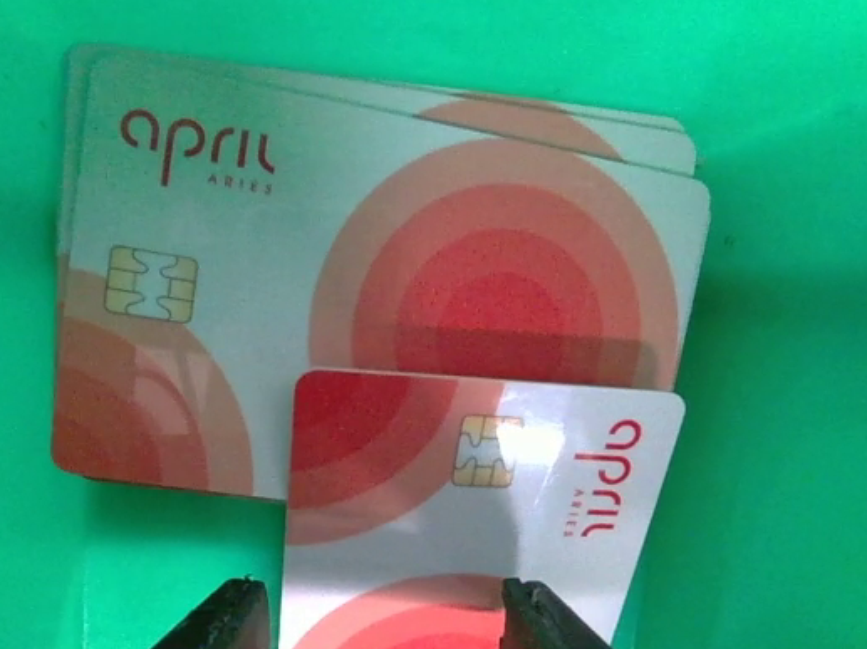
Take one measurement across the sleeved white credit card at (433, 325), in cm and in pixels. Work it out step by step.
Physical size ≈ 8.6 cm
Edges: (71, 260), (675, 369)
Size in pixels = √((675 − 71)² + (369 − 260)²) = 614 px
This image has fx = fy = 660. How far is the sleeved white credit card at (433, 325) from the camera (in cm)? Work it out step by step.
Distance from the camera = focal length × physical size / size in pixels = 660 × 8.6 / 614 = 9.2 cm
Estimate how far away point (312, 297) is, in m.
0.089
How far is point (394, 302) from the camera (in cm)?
9.1
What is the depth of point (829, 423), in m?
0.089
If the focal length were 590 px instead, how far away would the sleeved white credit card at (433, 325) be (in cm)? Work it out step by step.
Distance from the camera = focal length × physical size / size in pixels = 590 × 8.6 / 614 = 8.3 cm
